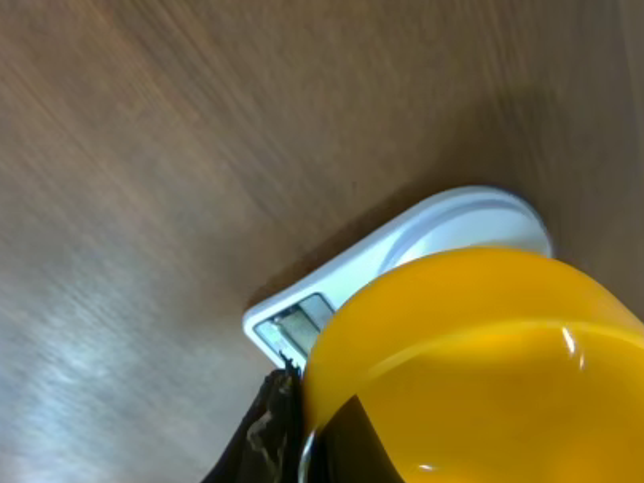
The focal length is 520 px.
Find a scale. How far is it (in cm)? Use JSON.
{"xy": [471, 215], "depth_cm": 34.8}
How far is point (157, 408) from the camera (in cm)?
39.9
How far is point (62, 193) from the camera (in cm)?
29.9
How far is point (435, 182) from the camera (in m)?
0.37
